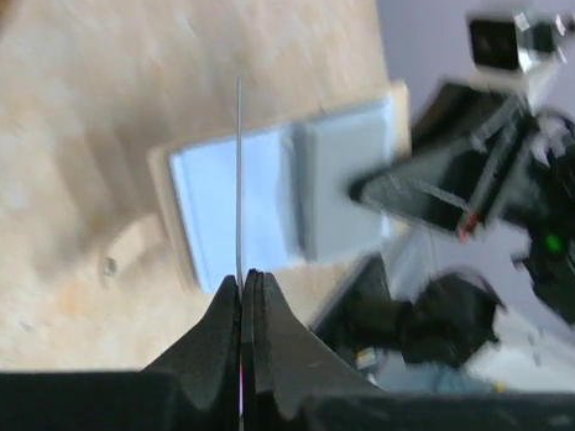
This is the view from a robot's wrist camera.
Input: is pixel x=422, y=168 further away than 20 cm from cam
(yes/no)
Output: Yes
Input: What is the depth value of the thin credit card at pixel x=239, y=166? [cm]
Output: 29.5
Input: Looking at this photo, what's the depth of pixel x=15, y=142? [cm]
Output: 27.2
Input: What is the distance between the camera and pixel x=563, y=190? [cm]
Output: 39.3
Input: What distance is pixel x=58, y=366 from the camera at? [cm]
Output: 29.6
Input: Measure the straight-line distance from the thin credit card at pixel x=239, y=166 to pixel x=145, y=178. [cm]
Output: 9.0
